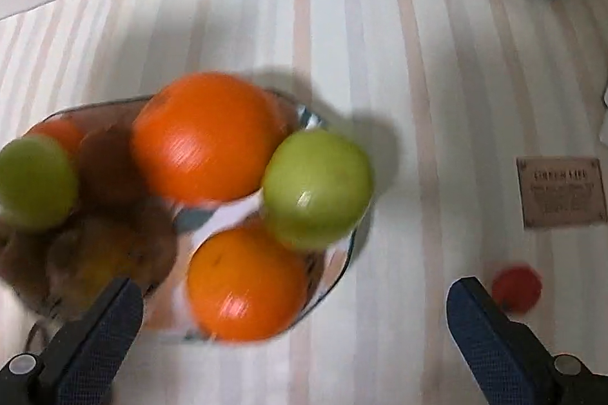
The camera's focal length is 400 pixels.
Shove the green apple at x=318, y=187 toward the brown card at x=562, y=193: does it go right or left in this picture? Answer: Right
If the brown card at x=562, y=193 rolls and bumps the green apple at x=318, y=187, does the green apple at x=318, y=187 get pushed left or right as the camera sees it? Answer: Left
